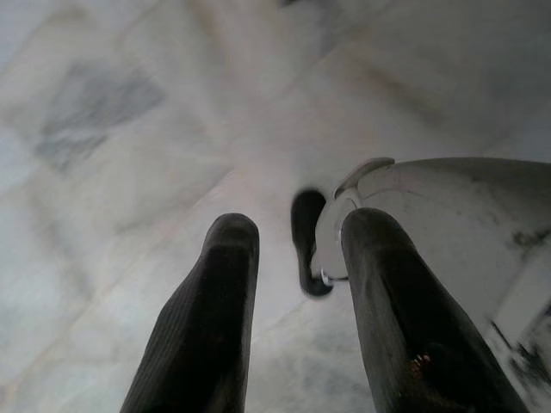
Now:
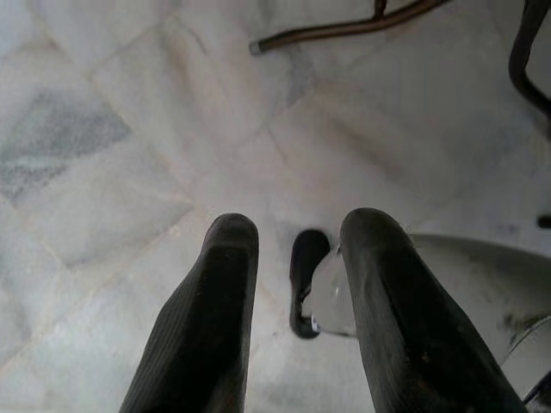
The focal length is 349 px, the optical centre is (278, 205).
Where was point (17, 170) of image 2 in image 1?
[61, 144]
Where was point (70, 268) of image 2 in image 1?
[121, 233]
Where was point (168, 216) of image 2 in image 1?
[209, 178]
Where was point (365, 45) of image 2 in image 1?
out of view
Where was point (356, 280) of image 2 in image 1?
on the gripper
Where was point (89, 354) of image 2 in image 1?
[148, 312]
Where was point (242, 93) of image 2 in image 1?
[273, 47]
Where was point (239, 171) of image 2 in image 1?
[276, 128]
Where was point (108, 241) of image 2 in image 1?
[154, 206]
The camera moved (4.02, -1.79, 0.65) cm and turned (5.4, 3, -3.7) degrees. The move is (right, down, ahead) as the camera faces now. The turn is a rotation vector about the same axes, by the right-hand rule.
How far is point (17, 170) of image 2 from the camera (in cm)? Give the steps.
Same point in image 1: (61, 144)
Lens distortion: small
Without the rotation = (61, 144) rotated by (-5.4, -3, 3.7) degrees = (42, 161)
Shift in x = 42 - 17 = 25 px
Pixels from centre = 42 - 278 = -236 px
Depth = (focal length · move right - pixels from centre · move ahead) / shift = (349 · 4.02 - (-236) · 0.65) / 25 = (1402.98 - (-153.4)) / 25 = 1556.38 / 25 = 62.3 cm
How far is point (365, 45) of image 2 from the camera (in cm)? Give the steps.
Same point in image 1: out of view, so can't triangulate
Depth by eye ≈ 65.8 cm
